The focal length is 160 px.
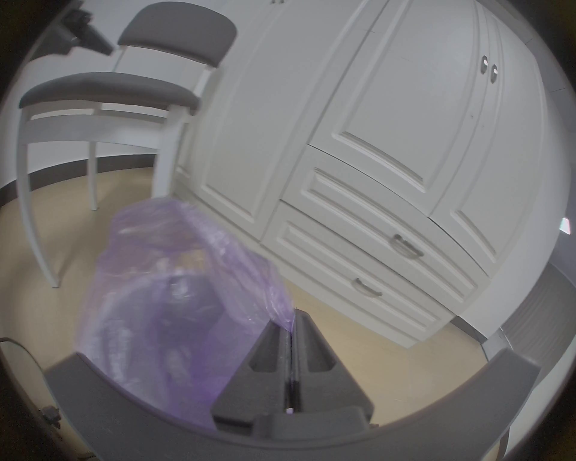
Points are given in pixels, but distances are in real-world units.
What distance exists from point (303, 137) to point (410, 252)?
1.475 feet

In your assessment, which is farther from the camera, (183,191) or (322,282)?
(183,191)

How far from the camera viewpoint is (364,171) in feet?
1.218

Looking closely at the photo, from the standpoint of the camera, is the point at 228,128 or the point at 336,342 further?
the point at 228,128

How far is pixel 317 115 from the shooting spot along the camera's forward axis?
36.8 centimetres

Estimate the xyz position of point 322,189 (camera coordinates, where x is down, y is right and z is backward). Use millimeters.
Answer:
(-116, 96, -427)

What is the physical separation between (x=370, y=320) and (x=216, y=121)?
0.961 m

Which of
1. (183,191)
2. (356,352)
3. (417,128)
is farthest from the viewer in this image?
(183,191)

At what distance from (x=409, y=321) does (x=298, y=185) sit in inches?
24.81

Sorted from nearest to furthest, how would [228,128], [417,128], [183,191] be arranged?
[417,128] < [228,128] < [183,191]

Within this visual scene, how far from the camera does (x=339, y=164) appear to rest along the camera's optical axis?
1.273ft

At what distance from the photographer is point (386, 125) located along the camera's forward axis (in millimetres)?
314

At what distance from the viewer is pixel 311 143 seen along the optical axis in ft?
1.307

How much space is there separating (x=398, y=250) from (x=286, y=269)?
38.3 centimetres

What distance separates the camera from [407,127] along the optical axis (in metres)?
0.293

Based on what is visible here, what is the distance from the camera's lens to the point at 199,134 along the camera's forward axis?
20.81 inches

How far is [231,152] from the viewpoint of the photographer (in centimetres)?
50.2

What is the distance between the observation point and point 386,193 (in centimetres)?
36.3

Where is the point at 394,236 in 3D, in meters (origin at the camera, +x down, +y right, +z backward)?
(0.017, 0.298, -0.384)

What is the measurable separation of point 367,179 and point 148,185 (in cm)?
100.3

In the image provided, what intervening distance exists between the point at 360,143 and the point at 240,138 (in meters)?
0.383

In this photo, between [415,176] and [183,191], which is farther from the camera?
[183,191]

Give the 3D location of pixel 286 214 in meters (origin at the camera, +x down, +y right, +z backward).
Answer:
(-0.053, -0.005, -0.494)
